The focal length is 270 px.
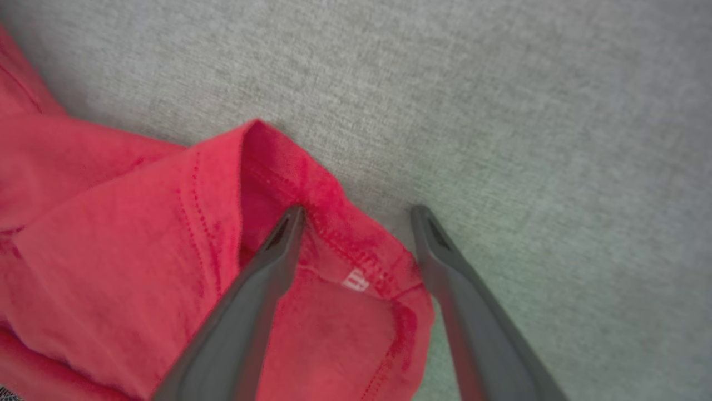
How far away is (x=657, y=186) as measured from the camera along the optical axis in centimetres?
7.9

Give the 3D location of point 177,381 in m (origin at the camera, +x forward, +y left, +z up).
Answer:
(0.050, 0.034, -0.035)

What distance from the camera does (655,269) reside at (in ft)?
0.272

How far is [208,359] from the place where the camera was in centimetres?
5.5

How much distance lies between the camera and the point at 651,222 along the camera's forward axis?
0.080 metres

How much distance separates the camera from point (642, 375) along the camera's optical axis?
0.297 ft

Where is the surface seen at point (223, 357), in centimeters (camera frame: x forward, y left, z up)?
(5.6, 2.7, -3.4)

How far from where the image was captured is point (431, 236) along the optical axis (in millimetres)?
86

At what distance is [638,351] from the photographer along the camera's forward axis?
3.52 inches

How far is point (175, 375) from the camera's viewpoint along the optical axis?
0.167 ft

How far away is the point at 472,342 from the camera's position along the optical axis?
0.198ft

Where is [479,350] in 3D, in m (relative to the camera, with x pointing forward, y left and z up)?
(0.059, -0.028, -0.034)
